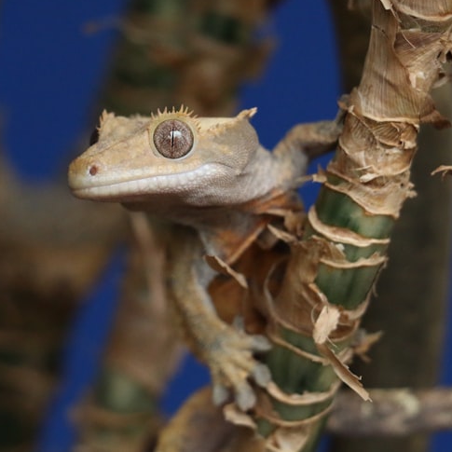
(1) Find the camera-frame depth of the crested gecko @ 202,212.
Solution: 31.5 centimetres
